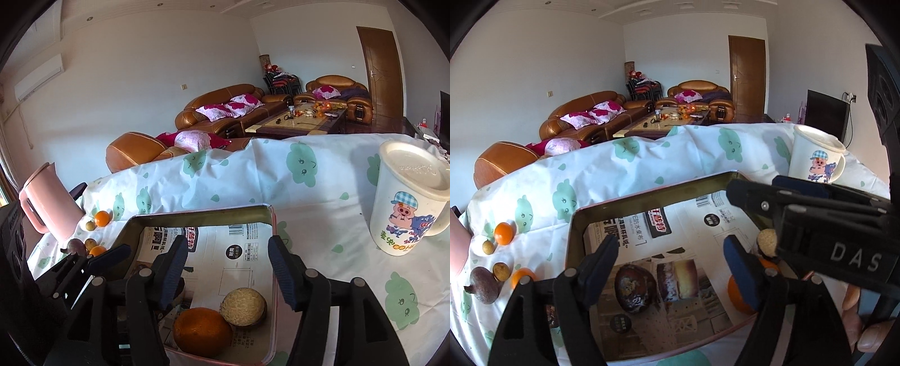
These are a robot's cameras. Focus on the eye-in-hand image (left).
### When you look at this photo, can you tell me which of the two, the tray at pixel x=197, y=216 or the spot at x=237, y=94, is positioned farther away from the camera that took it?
The spot at x=237, y=94.

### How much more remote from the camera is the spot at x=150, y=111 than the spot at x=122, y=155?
105.7 centimetres.

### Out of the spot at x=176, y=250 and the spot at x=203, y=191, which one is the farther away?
The spot at x=203, y=191.

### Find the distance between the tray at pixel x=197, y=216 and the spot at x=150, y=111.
259.5 centimetres.

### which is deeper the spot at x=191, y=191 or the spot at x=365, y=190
The spot at x=191, y=191.

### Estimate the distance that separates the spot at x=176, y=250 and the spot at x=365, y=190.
23.5 centimetres.

